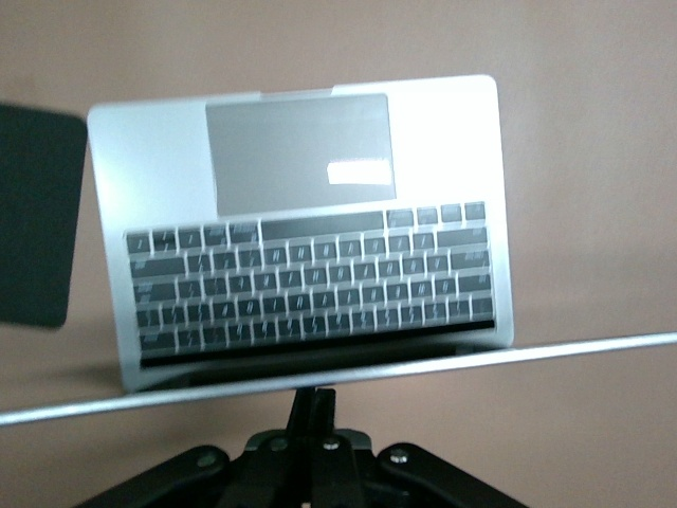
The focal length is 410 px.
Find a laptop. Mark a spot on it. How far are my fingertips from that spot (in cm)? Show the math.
Where the fingertips would meet: at (316, 413), depth ~ 16.4 cm
Laptop: at (318, 232), depth ~ 31.0 cm
Ahead = object depth - fingertip depth = 31.0 - 16.4 = 14.6 cm
Right of the fingertips ~ -0.7 cm
Down from the fingertips ~ -8.2 cm
Total distance = sqrt(ahead**2 + right**2 + down**2) = sqrt(14.6**2 + (-0.7)**2 + (-8.2)**2) = 16.8 cm
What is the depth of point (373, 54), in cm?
31.2
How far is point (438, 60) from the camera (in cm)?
31.5
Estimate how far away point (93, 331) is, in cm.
30.8
